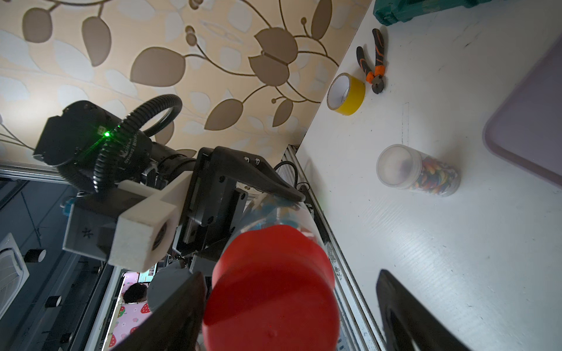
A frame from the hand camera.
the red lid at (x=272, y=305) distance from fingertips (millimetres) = 13
